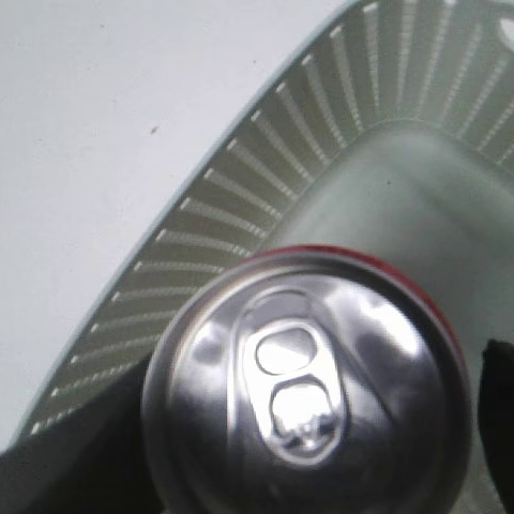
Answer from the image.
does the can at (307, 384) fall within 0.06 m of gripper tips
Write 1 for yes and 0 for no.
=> 1
